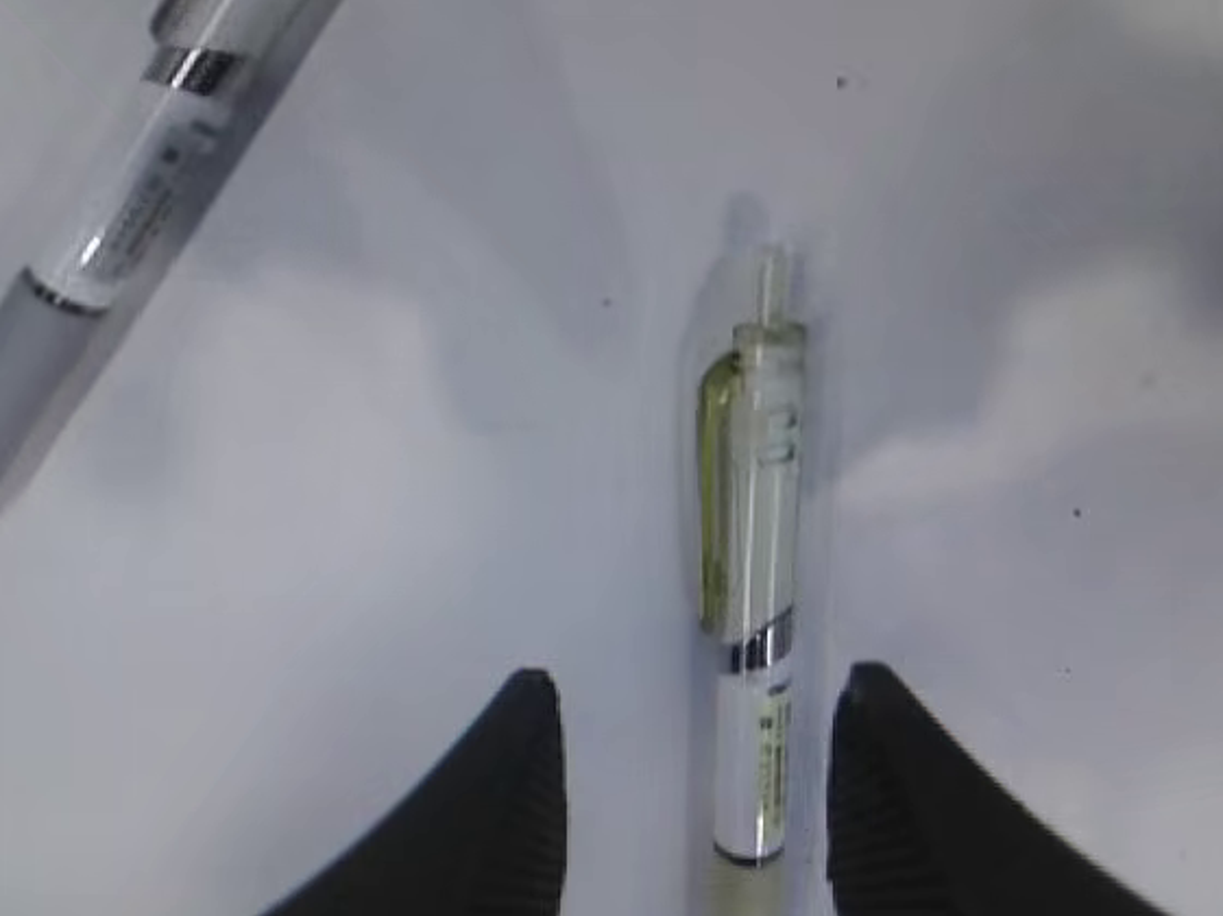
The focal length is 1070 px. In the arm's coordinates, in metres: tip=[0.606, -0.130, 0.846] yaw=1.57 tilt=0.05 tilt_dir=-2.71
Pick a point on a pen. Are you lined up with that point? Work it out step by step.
Pen: pixel (753, 384)
Where the gripper would land: (692, 533)
Offset right in the image: about 0.008 m
Offset up in the image: about 0.024 m
Image right, in the arm's axes = (cos(yaw), sin(yaw)) = (cos(1.57), sin(1.57)) = (0.001, 1.000)
Image up, in the arm's axes = (-sin(yaw), cos(yaw)) = (-1.000, 0.001)
Move = offset right * image right + offset up * image up = 0.008 * (0.001, 1.000) + 0.024 * (-1.000, 0.001) = (-0.024, 0.008) m
Goal = tip + move = (0.606, -0.130) + (-0.024, 0.008) = (0.582, -0.122) m
Distance to move = sqrt((-0.024)^2 + 0.008^2) = 0.025 m
Lined up (within 0.02 m)? 0.025 >= 0.02, so no
